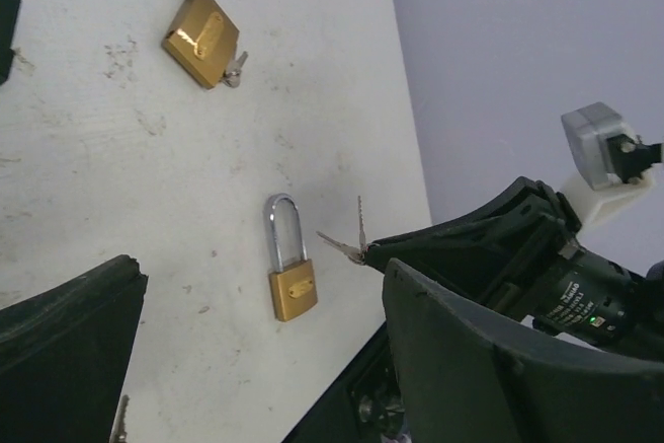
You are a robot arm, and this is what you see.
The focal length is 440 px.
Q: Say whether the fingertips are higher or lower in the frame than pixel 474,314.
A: higher
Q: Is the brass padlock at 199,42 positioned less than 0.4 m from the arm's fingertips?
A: yes
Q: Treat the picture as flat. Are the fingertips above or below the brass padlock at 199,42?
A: below
